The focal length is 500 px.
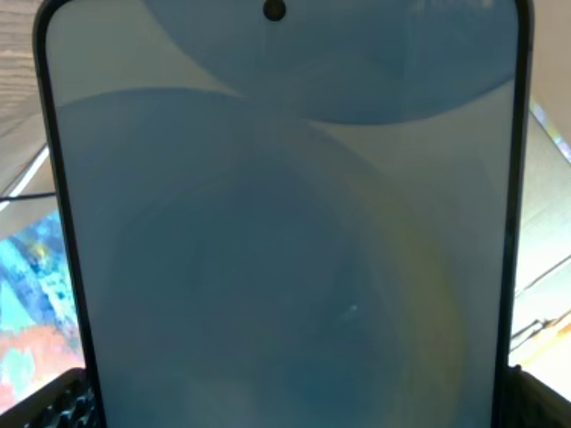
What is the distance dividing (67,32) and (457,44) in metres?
0.056

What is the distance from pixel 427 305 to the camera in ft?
0.265

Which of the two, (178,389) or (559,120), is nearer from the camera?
(178,389)

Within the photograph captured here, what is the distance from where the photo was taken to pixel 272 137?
0.075 meters

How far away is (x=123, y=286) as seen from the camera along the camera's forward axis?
0.270 ft

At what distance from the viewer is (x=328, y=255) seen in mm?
80

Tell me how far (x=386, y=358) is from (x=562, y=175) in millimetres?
1017

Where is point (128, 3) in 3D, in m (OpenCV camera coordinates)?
(-0.022, -0.030, 0.070)

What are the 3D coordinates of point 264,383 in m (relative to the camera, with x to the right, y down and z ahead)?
(-0.004, 0.030, 0.086)

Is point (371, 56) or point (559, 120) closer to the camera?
point (371, 56)

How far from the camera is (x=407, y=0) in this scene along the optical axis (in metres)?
0.069

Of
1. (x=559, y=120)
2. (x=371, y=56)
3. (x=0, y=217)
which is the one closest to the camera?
(x=371, y=56)

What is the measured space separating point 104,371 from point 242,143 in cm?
4.8

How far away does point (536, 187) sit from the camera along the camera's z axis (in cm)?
96.0

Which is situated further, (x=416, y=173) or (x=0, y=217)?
(x=0, y=217)

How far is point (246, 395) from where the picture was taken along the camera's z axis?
8.7 cm

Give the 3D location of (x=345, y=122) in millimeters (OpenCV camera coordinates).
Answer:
(9, -14, 74)

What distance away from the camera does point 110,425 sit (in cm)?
9.0

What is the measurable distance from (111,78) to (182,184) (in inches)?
0.74

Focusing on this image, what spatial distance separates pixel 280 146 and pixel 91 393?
58mm

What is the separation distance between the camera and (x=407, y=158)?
0.075 metres

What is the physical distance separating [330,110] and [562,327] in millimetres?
1135

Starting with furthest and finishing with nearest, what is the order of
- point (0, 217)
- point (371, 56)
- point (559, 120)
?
1. point (559, 120)
2. point (0, 217)
3. point (371, 56)
